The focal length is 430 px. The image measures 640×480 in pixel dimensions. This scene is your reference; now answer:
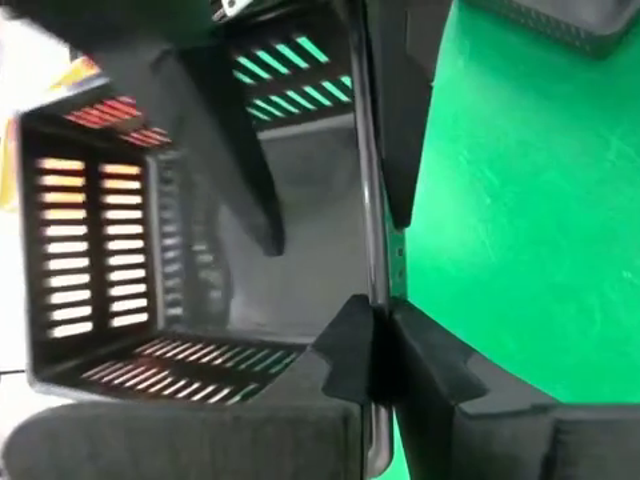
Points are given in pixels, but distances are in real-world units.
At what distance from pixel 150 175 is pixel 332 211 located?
9.9 centimetres

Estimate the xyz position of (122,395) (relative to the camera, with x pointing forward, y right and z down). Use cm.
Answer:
(15.2, -6.8, 5.4)

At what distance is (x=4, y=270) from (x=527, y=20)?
271.9 centimetres

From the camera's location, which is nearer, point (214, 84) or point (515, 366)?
point (214, 84)

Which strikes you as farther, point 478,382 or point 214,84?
point 214,84

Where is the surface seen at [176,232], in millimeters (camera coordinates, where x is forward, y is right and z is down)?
(208, -68, -3)

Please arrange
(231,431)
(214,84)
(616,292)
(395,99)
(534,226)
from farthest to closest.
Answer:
(534,226) > (616,292) > (214,84) > (395,99) > (231,431)

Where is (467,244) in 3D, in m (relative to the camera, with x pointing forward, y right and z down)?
(0.281, 0.098, 0.003)

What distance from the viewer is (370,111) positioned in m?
0.090

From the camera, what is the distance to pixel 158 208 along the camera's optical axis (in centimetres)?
21.3

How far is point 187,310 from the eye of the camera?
205 millimetres

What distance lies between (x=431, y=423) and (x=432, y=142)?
270 mm

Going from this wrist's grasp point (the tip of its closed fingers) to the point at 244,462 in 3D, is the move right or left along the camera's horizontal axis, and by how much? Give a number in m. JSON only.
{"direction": "left", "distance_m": 0.022}

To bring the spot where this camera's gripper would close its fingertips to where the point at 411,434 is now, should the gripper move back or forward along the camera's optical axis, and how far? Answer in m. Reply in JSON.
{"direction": "back", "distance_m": 0.025}

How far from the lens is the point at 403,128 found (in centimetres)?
9.1

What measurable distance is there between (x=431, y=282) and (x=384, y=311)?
0.662ft

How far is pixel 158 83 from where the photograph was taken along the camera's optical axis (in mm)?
90

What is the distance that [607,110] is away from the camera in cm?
25.5

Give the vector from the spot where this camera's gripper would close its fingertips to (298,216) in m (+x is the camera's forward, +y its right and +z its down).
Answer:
(0.069, -0.025, -0.030)

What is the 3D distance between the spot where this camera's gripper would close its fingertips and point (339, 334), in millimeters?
29

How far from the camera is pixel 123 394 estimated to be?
0.501ft

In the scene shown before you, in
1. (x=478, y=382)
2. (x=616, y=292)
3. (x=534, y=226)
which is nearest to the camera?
(x=478, y=382)

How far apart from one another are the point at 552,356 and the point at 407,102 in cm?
21.5

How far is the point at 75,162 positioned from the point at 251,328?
0.104 m

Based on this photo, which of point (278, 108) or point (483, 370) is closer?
point (483, 370)

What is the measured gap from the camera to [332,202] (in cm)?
17.1

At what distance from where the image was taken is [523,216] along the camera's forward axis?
0.875 feet
